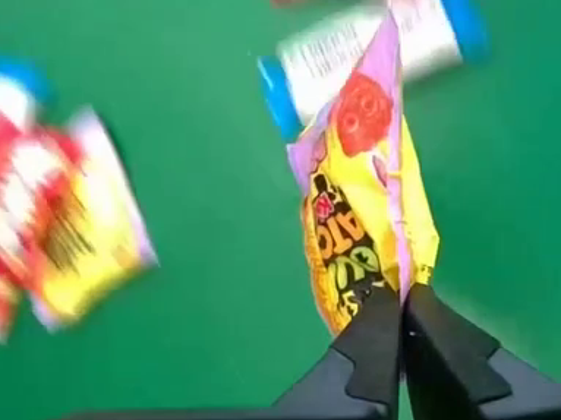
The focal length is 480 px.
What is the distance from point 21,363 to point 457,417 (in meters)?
0.283

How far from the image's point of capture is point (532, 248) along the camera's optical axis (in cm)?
17.1

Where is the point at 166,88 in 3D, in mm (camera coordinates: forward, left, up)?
(250, 55, 60)

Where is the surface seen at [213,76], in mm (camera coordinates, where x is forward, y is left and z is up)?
(239, 31, 64)

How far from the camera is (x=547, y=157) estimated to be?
0.171 meters

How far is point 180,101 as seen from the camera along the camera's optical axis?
0.808 ft

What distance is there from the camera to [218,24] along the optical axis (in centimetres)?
23.9

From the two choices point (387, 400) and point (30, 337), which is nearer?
point (387, 400)

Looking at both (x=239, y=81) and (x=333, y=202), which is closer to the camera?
(x=333, y=202)

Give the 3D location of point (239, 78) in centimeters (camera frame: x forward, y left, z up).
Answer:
(23.2, 1.8, 6.2)

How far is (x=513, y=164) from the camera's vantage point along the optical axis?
0.176 m

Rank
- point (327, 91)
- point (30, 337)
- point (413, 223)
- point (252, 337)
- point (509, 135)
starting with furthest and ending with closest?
point (30, 337)
point (252, 337)
point (327, 91)
point (509, 135)
point (413, 223)

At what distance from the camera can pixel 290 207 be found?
0.217 m

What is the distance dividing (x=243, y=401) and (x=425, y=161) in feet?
0.449

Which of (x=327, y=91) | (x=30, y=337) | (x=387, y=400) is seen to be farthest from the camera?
(x=30, y=337)

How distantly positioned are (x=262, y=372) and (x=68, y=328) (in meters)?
0.116

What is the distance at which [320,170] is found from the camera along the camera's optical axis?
0.384ft

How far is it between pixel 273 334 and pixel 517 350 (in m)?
0.106

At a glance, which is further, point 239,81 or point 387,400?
point 239,81

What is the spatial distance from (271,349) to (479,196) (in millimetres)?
114

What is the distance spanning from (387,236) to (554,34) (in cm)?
13.1

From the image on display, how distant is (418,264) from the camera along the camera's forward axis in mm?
103

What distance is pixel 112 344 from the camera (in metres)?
0.258
